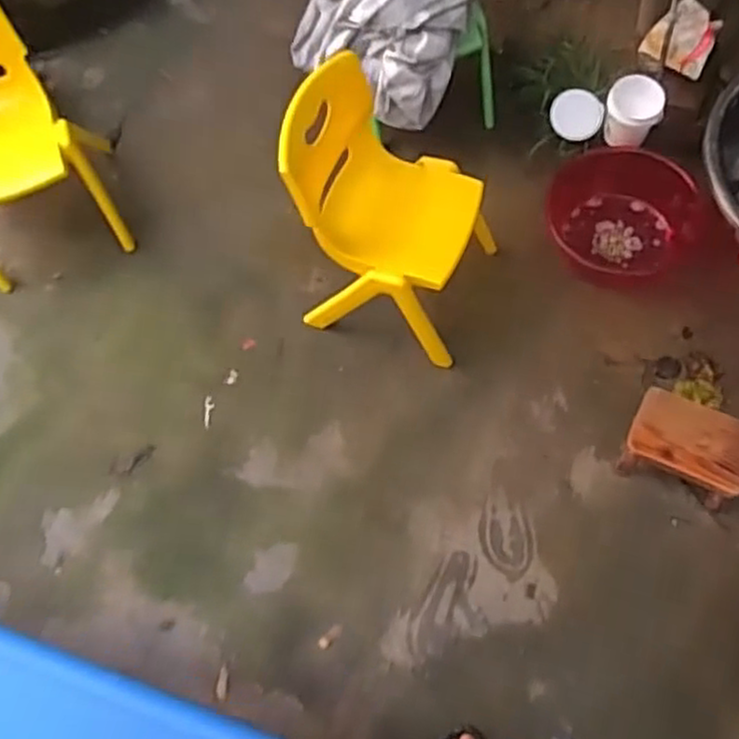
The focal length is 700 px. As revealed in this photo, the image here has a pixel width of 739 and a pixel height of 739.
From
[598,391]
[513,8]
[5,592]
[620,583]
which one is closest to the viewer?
[620,583]

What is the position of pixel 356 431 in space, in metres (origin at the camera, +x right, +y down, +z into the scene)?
(-0.015, 0.139, 1.489)

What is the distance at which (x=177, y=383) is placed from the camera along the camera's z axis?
1.613 meters

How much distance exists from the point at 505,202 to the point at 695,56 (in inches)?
22.47

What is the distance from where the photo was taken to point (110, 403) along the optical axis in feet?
5.275

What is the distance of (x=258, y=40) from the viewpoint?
1773 mm

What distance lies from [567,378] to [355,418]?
50.6 cm

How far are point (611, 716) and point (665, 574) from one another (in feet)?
0.934

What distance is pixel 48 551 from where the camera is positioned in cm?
146.1

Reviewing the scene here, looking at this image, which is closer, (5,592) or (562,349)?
(5,592)

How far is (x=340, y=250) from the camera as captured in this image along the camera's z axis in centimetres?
144.5

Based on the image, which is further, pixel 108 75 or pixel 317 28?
pixel 108 75

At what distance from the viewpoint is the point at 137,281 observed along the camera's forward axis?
1746 mm

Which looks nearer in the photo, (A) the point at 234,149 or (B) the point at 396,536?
(B) the point at 396,536

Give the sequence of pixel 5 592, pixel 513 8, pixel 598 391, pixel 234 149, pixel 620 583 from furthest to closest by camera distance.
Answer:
pixel 513 8, pixel 234 149, pixel 598 391, pixel 5 592, pixel 620 583

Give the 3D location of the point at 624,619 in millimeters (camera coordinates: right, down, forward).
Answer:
(490, 479, 1257)

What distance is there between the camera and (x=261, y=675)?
1311 millimetres

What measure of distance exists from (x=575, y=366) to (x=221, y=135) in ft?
3.366

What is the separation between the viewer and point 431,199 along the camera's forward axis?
1.446 metres

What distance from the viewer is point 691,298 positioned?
1.541 m

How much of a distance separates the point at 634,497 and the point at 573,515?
0.126 meters

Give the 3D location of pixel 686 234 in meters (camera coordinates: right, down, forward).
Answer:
(0.724, -0.297, 1.546)

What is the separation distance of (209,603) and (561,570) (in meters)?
0.690
